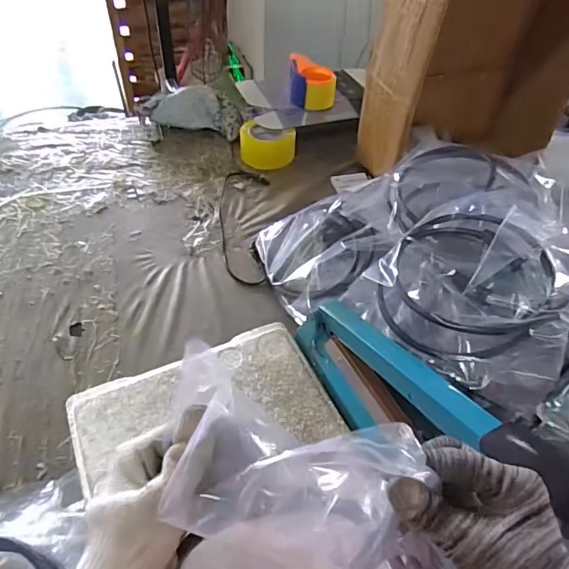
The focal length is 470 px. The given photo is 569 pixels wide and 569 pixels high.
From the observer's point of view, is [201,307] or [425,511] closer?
[425,511]

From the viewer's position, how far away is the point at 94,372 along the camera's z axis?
654mm

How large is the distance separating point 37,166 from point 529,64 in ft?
3.326

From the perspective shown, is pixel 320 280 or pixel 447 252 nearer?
pixel 447 252

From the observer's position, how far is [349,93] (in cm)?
113.6

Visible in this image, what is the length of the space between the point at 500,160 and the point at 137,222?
24.71 inches

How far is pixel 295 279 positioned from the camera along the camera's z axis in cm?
72.6

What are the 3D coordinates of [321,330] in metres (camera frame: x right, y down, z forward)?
(0.048, 0.060, 0.607)

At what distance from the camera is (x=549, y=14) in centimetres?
85.2

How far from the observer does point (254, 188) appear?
0.956 m

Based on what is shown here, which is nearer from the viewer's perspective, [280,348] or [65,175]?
[280,348]

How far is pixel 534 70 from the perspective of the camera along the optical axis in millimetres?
923

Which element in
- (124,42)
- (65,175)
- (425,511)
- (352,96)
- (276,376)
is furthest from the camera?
(124,42)

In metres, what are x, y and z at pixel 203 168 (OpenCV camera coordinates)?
(-0.170, -0.246, 0.992)

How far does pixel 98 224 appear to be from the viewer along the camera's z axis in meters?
0.864

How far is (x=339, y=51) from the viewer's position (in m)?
1.660

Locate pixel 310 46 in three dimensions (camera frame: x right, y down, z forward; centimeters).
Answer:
(9.3, -84.2, 165.6)

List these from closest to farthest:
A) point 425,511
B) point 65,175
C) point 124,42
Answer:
1. point 425,511
2. point 65,175
3. point 124,42

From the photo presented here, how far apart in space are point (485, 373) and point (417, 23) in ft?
1.793

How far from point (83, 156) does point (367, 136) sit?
0.604 metres

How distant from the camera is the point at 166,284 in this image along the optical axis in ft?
2.520

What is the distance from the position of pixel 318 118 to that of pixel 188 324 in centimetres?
62.2

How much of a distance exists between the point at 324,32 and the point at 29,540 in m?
1.674
